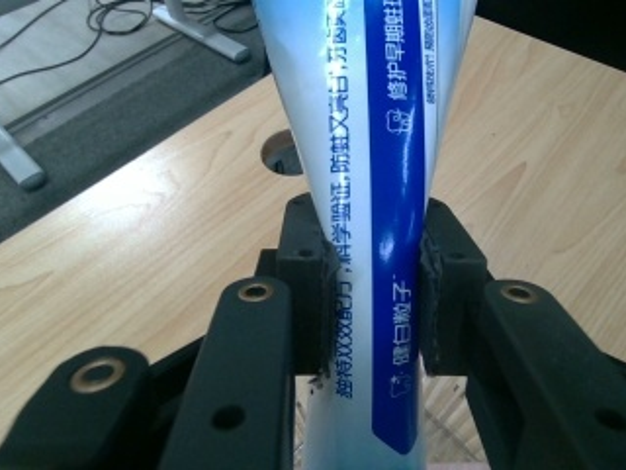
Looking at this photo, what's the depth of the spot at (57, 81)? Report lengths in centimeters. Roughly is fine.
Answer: 145
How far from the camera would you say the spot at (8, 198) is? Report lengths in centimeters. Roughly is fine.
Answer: 116
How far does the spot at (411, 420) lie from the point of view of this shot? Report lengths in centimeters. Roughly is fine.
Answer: 9
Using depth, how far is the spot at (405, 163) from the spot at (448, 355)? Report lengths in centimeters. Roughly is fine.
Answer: 4
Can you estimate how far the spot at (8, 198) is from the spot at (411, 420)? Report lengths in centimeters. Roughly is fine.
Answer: 136
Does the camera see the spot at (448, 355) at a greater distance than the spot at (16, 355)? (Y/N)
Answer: N.
